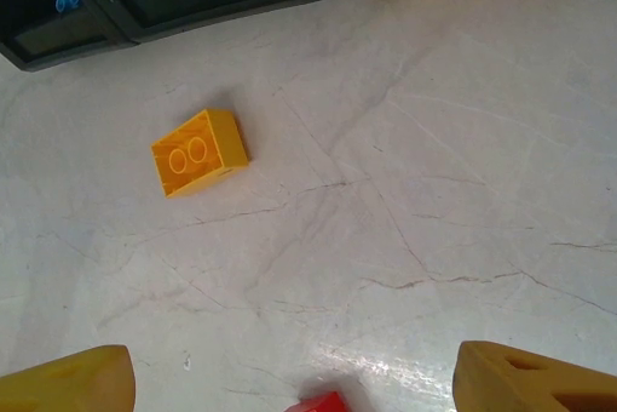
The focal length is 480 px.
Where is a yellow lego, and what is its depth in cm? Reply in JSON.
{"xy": [200, 152], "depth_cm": 25.1}
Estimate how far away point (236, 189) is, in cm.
26.0
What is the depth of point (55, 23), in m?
0.275
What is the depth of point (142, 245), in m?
0.311
